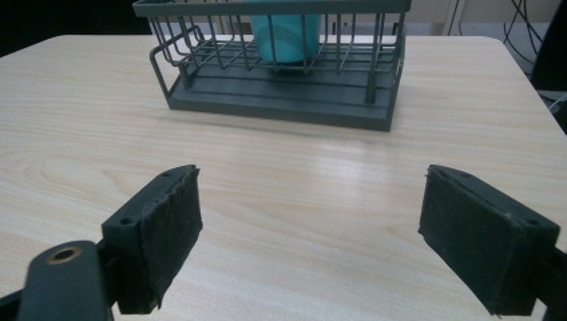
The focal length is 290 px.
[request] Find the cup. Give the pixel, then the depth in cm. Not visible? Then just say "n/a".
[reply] (286, 31), 24.3 cm
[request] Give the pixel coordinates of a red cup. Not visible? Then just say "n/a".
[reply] n/a
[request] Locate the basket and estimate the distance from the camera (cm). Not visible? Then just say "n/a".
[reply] (281, 100), 27.5 cm
